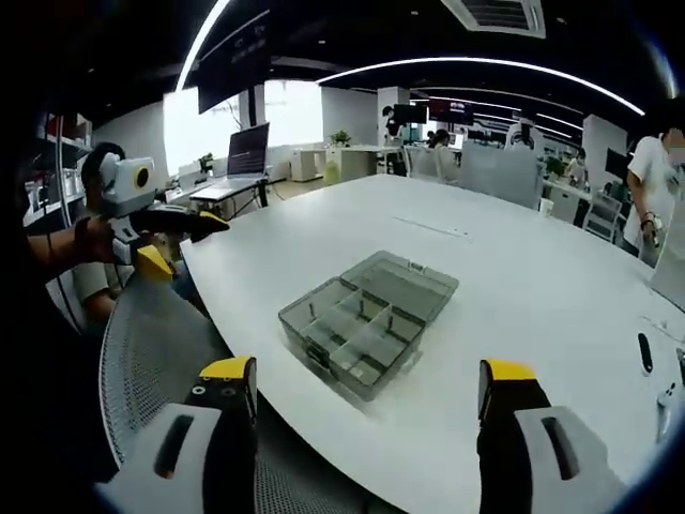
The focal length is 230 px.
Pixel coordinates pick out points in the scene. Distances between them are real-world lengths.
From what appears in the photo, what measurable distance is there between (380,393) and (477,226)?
0.605m

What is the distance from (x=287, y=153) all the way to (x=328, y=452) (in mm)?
5619

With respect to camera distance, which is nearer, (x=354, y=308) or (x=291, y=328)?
(x=291, y=328)

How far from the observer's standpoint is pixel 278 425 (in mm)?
204

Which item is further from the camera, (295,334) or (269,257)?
(269,257)

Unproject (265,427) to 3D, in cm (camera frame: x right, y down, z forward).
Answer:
(-11.0, 19.7, 19.8)

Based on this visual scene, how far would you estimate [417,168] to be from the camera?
93.86 inches

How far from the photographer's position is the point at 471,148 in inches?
41.60

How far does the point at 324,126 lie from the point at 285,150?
126.7cm

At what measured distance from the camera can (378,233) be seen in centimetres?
61.0

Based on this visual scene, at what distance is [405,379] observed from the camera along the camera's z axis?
0.825ft

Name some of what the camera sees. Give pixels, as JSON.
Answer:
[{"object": "box", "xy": [369, 320]}]

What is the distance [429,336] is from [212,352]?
0.329 m

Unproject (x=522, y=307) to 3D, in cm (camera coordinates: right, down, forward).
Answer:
(30.3, 8.7, 33.6)

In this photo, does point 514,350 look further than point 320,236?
No

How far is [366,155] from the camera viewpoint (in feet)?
15.059

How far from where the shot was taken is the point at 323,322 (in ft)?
1.082

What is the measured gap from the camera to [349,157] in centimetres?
431.8
